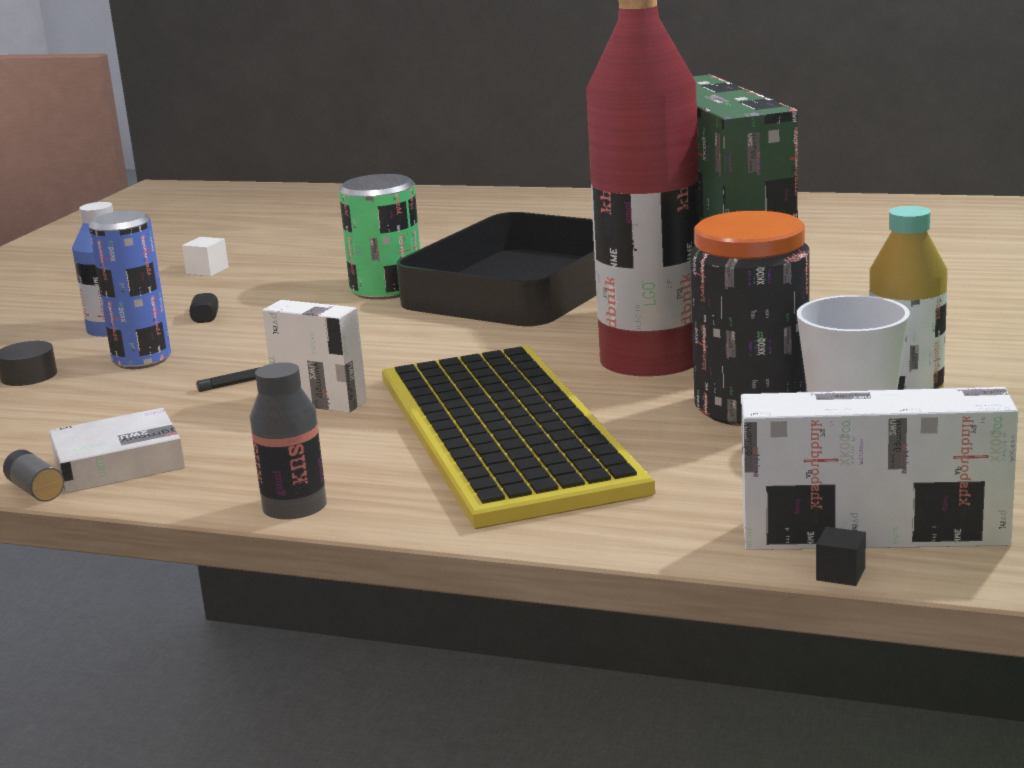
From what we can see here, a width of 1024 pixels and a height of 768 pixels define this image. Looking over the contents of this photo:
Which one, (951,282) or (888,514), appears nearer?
(888,514)

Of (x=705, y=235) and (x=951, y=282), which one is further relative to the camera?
(x=951, y=282)

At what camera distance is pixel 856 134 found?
5.817 ft

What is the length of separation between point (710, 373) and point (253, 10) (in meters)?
1.023

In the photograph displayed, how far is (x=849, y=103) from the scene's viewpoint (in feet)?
5.784

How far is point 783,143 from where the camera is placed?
1239mm

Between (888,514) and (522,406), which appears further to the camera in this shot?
(522,406)

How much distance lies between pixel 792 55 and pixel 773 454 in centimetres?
90.3

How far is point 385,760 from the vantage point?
198.4cm

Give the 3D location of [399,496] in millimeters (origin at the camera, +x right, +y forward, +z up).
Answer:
(-80, 1114, -80)

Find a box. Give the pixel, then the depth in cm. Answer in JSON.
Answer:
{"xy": [319, 350], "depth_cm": 126.0}

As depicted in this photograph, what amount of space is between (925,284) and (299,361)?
49.4cm

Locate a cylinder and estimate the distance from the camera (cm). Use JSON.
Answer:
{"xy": [27, 363], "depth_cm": 137.7}

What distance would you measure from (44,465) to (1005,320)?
81.0cm

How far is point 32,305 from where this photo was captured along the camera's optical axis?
160.6 centimetres

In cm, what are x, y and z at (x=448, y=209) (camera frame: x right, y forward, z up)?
(-7.5, 185.3, 20.6)

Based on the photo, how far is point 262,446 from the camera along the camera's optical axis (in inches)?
42.36

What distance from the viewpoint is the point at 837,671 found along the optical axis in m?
2.031

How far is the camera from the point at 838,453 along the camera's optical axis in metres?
0.972
